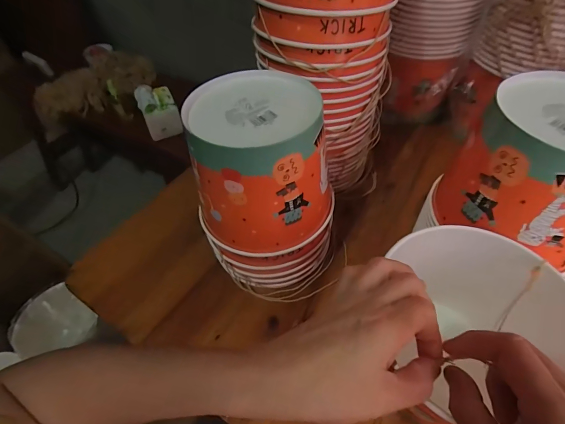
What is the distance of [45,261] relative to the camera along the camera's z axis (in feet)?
3.034

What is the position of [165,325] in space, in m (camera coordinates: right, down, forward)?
(-0.138, 0.136, 0.387)

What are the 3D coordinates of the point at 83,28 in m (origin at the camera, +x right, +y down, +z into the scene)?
(-0.758, -0.702, 1.261)

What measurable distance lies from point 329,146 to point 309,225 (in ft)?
0.428

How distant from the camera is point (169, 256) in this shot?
0.455 meters

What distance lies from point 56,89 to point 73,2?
1.310 ft

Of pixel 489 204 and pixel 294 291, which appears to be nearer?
pixel 489 204

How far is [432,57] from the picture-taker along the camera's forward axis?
0.497 meters

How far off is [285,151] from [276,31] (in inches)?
6.42

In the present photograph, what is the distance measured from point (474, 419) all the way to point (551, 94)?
28.0cm

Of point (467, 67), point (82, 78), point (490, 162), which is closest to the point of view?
point (490, 162)

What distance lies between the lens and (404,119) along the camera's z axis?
61.0 centimetres

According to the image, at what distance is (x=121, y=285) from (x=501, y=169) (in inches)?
17.59

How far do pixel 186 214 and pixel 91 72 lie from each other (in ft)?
2.929

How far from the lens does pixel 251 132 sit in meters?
0.290

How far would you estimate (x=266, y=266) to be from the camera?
1.254 ft

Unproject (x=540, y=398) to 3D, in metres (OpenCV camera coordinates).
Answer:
(0.132, 0.095, 0.154)

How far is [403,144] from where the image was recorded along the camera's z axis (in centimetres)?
57.3

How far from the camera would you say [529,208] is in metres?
0.253

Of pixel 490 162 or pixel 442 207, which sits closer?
pixel 490 162

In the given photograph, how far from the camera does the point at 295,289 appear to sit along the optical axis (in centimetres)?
40.4

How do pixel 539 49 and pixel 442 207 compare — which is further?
pixel 539 49

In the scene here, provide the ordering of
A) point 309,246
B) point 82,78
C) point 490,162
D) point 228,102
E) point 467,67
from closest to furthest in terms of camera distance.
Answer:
point 490,162 → point 228,102 → point 309,246 → point 467,67 → point 82,78
